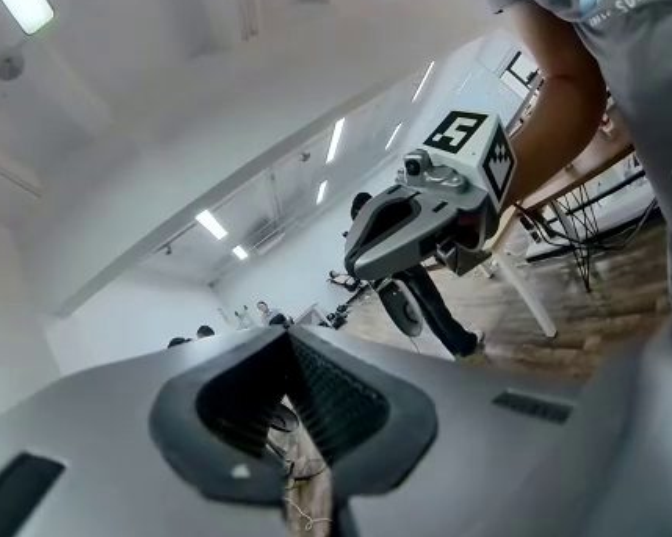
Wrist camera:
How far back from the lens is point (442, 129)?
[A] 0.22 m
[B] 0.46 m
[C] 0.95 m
[A] 0.22 m
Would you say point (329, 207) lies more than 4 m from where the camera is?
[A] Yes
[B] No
[A] Yes
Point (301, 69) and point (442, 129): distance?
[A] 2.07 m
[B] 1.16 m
[A] 2.07 m
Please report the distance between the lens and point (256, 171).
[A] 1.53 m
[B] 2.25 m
[A] 1.53 m
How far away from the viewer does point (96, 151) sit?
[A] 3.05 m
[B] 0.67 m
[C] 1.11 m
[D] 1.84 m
[C] 1.11 m
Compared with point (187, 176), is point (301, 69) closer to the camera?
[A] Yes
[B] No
[B] No
